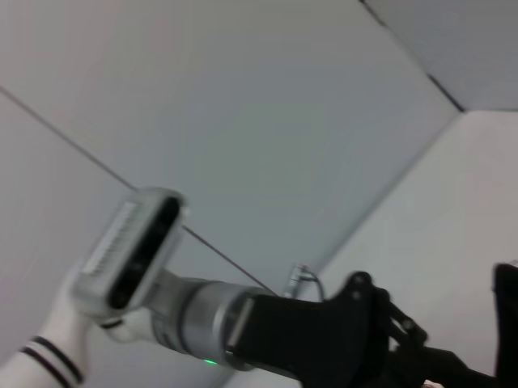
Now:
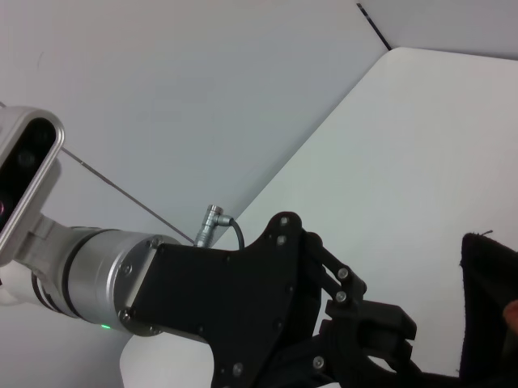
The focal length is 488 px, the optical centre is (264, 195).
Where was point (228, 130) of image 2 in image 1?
[309, 192]
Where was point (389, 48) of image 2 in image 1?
[462, 110]
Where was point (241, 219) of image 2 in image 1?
[322, 275]
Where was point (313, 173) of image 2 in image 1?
[390, 230]
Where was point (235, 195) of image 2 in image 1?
[317, 252]
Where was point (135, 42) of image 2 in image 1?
[228, 119]
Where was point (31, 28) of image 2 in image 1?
[145, 113]
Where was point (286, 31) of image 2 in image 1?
[360, 102]
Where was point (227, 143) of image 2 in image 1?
[307, 204]
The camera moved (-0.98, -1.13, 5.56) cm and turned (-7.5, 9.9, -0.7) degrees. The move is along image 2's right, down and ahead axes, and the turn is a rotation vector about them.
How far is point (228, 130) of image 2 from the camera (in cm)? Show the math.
Match in image 1: (309, 192)
Lens distortion: small
With the camera's turn undone = (309, 192) rotated by (7.5, -9.9, 0.7) degrees = (225, 128)
Parallax in x = 225 - 228 = -3 px, too small to triangulate
Depth by eye ≈ 69.6 cm
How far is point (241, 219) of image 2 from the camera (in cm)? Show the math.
Match in image 1: (322, 275)
Lens distortion: small
With the camera's turn undone = (322, 275) rotated by (7.5, -9.9, 0.7) degrees = (236, 210)
Parallax in y = 210 - 219 = -9 px, too small to triangulate
Depth by eye ≈ 69.8 cm
